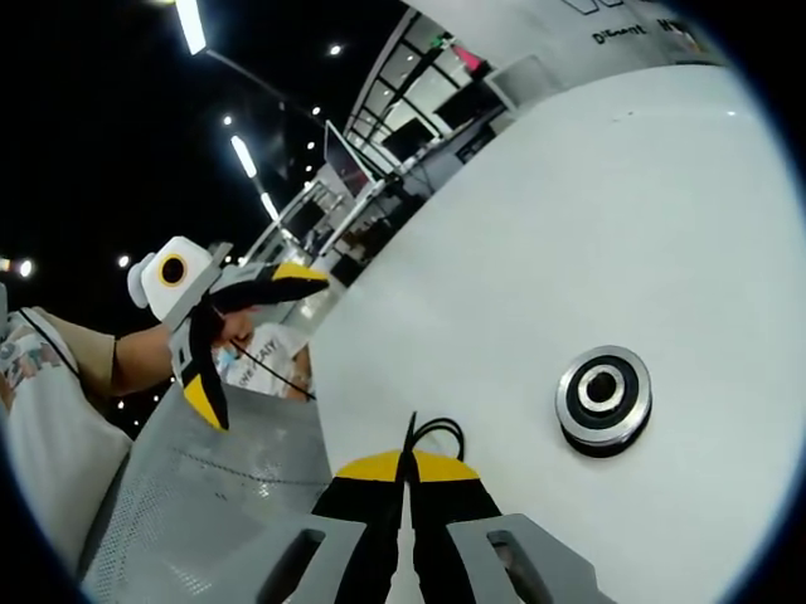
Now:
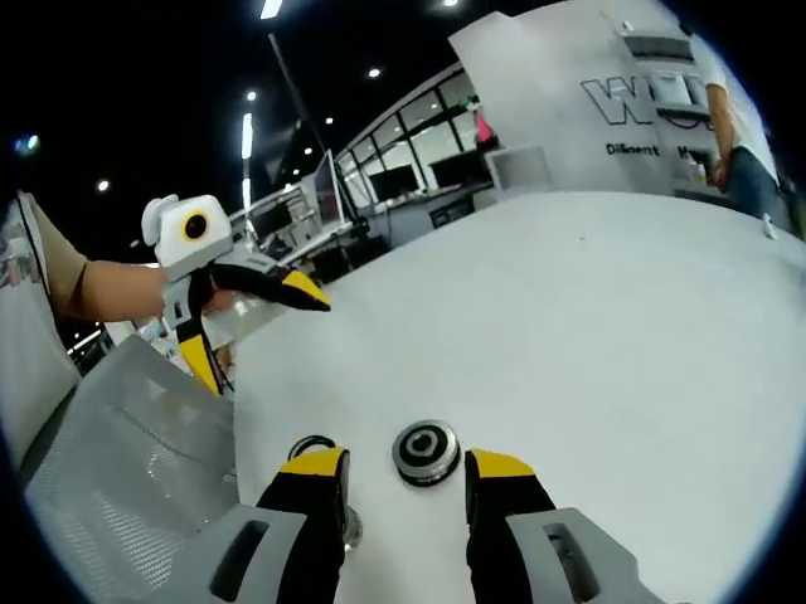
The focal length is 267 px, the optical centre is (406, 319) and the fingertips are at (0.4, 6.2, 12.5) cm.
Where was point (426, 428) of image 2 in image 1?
[602, 362]
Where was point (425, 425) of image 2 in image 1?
[598, 358]
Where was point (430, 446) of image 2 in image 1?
[614, 390]
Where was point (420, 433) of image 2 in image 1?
[594, 371]
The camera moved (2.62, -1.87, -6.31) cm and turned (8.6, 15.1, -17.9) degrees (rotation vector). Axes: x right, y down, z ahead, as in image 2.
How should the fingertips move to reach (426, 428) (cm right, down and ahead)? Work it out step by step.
Same point in image 1: (602, 362)
Lens distortion: too large to triangulate
Depth by eye ≈ 16.1 cm
Right of the camera ≈ 1.3 cm
Down from the camera ≈ 7.0 cm
From the fingertips = (right, down, depth) - fingertips = (1.3, 7.0, 16.1) - (0.4, 6.2, 12.5) = (0.9, 0.8, 3.6) cm
Is that point where the fingertips would close? no
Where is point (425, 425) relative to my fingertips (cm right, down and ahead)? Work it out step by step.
Same point in image 1: (598, 358)
Lens distortion: too large to triangulate
Depth by eye ≈ 16.3 cm
Right of the camera ≈ 1.2 cm
Down from the camera ≈ 6.9 cm
From the fingertips = (right, down, depth) - fingertips = (1.2, 6.9, 16.3) - (0.4, 6.2, 12.5) = (0.8, 0.7, 3.8) cm
Is that point where the fingertips would close? no
